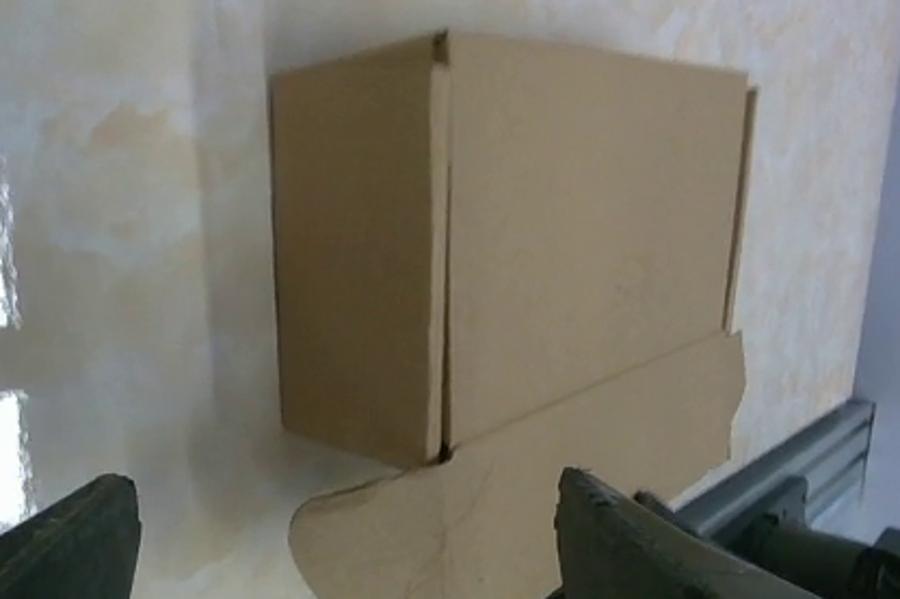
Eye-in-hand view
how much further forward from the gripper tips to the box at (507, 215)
Ignoring sideways offset, the box at (507, 215) is ahead of the fingertips along the tool axis by 2.9 inches.
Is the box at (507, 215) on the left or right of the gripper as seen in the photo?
Horizontally, the box at (507, 215) is offset from the gripper to the right.
